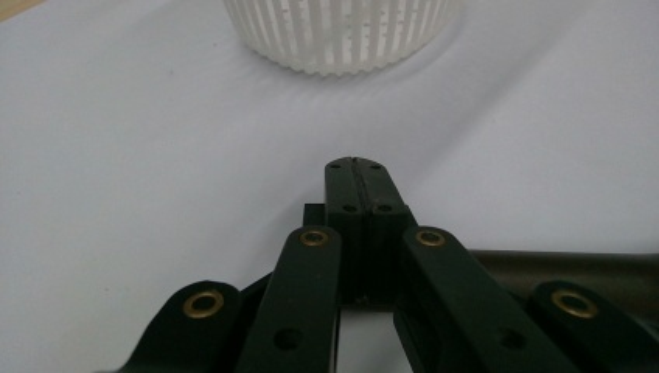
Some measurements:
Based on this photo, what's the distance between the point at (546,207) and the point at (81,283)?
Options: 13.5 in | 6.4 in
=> 6.4 in
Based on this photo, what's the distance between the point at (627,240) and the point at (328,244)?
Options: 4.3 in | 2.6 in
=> 4.3 in
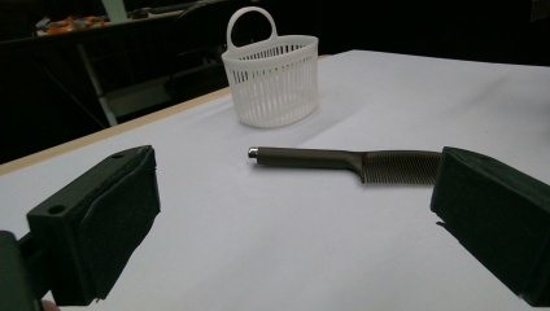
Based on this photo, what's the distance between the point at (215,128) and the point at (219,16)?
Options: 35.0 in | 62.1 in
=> 35.0 in
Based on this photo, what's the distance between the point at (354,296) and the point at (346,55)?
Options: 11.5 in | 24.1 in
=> 24.1 in
